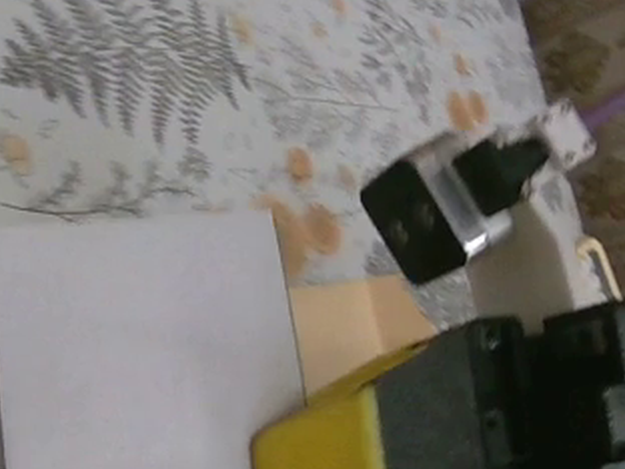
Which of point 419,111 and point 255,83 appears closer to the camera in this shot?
point 255,83

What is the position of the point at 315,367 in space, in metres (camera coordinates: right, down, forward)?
(0.001, 0.070, 0.405)

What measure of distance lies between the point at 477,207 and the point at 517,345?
0.04m

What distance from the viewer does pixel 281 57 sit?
0.47 m

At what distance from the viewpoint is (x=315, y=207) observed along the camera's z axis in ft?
1.48

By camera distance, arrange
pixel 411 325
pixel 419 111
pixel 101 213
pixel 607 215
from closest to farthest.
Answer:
pixel 101 213 → pixel 411 325 → pixel 419 111 → pixel 607 215

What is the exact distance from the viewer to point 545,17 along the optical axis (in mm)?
891

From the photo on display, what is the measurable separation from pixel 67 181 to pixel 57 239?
11.8cm

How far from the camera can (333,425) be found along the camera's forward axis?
0.21 m

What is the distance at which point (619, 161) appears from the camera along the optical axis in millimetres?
839

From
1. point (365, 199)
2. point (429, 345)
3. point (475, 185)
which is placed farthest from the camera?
point (365, 199)

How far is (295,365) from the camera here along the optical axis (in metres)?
0.23

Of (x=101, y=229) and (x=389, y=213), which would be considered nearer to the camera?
(x=101, y=229)

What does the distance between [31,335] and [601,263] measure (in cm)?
63.2

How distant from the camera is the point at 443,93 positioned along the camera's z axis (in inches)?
24.87

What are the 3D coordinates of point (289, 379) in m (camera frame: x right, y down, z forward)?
(-0.007, 0.043, 0.230)

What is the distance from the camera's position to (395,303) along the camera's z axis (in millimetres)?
486

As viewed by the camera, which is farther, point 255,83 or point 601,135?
point 601,135

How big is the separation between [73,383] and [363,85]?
37.6 cm

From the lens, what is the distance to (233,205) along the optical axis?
39.5 centimetres

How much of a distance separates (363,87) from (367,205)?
27.3cm

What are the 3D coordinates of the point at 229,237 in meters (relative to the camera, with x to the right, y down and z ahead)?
(-0.025, 0.001, 0.233)

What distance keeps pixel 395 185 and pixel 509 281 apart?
4.9 cm
